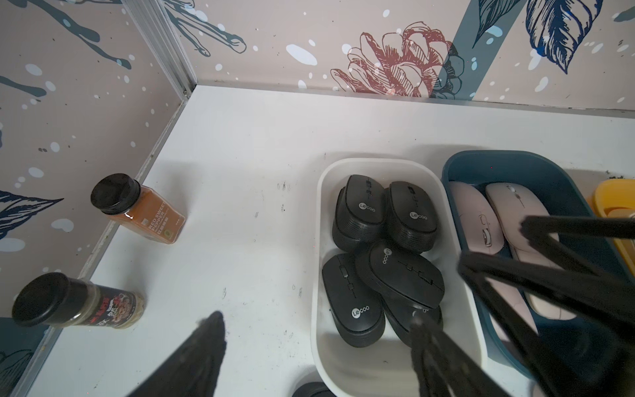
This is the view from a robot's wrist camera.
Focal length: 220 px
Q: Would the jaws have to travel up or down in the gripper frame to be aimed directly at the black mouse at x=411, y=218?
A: down
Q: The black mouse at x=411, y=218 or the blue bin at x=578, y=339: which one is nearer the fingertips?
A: the black mouse
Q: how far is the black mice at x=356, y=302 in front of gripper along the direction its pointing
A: roughly 0.111 meters
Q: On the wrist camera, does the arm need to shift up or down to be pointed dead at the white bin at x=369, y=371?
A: down
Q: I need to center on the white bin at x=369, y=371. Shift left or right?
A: right
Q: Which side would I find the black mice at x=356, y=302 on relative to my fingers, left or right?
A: right
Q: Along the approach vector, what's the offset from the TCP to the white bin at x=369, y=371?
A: roughly 0.075 meters
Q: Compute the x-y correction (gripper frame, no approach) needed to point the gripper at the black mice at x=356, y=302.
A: right 0.046 meters; down 0.129 meters
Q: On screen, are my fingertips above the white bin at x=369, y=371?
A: yes
